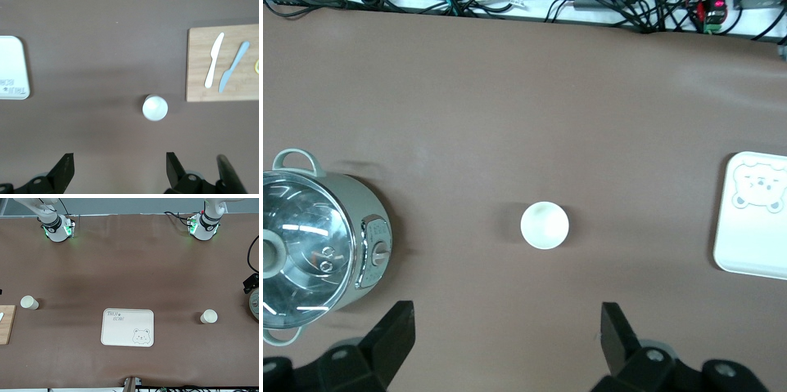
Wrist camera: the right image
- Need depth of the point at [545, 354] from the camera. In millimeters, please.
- 599 mm.
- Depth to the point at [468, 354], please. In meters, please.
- 0.606 m.
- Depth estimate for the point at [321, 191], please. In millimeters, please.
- 477 mm.
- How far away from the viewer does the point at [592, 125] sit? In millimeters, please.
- 587 mm.
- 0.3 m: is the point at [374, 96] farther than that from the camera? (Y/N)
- Y.
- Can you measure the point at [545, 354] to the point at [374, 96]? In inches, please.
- 23.3 in.
